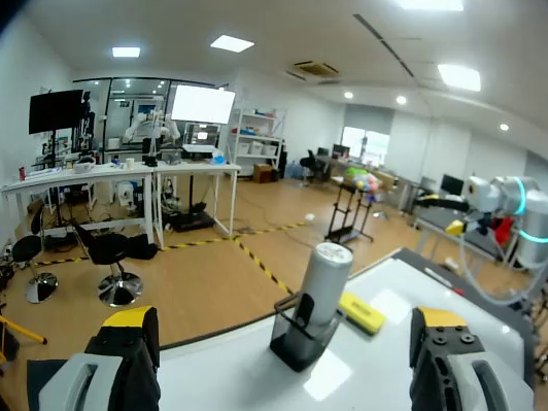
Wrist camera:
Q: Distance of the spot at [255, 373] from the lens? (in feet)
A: 0.8ft
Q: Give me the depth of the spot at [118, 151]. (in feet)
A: 7.5ft
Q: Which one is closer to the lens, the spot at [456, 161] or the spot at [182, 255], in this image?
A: the spot at [182, 255]
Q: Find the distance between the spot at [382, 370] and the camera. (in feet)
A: 0.8ft
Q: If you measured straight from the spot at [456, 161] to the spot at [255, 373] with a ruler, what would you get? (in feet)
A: 15.9ft
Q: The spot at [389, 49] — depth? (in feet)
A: 6.7ft
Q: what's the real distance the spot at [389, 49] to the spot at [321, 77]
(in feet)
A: 7.4ft
